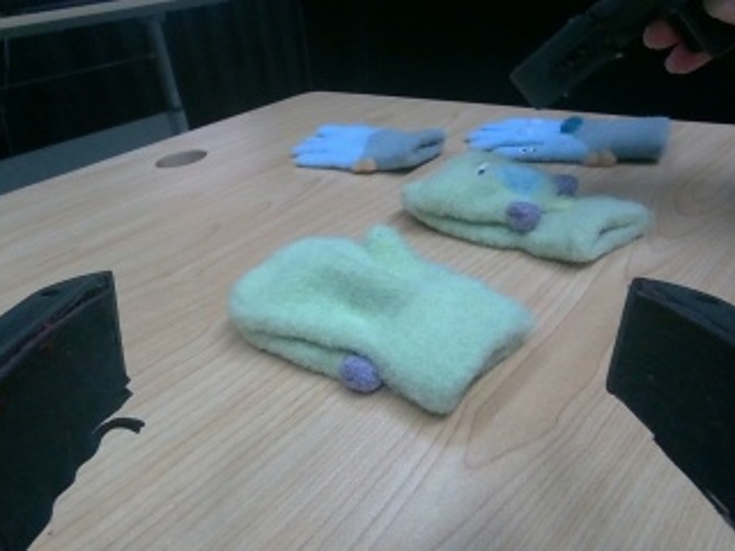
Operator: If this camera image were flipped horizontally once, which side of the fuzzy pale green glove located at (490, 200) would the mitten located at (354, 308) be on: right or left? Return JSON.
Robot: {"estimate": "right"}
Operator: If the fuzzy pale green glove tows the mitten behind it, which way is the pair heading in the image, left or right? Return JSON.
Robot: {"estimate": "right"}
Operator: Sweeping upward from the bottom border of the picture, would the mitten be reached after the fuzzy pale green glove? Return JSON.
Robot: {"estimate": "no"}
